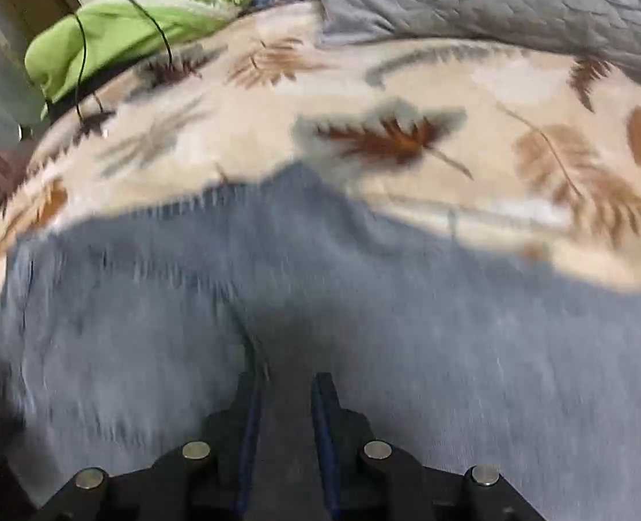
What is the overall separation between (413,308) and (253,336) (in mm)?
84

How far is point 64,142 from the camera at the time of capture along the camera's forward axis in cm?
42.4

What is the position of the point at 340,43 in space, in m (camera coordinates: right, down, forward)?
(0.033, -0.286, 0.403)

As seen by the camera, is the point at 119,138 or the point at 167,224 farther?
the point at 119,138

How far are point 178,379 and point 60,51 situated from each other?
2.021ft

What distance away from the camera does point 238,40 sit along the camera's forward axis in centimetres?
46.8

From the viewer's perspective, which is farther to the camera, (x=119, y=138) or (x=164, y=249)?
(x=119, y=138)

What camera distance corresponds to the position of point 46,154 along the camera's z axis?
41.3cm

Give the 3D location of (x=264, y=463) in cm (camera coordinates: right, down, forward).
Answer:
(-2.4, 9.2, 14.1)

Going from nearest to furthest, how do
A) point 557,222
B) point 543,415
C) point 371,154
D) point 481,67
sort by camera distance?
point 543,415 → point 557,222 → point 371,154 → point 481,67

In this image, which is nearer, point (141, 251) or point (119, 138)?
point (141, 251)

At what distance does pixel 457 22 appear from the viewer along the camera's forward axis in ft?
1.116

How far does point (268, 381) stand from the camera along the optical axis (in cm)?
16.5

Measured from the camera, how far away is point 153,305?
0.608 ft

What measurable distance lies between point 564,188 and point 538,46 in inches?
10.21

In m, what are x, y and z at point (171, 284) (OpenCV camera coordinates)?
(-0.087, 0.013, 0.194)

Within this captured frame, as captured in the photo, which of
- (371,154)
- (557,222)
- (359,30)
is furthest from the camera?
(359,30)

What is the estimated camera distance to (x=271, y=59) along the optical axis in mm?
403

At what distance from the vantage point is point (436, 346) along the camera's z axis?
158 millimetres

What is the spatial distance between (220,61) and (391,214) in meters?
0.394

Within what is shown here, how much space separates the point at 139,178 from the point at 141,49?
0.321 meters

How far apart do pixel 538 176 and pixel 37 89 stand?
1.180m

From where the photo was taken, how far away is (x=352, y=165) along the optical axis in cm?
25.9
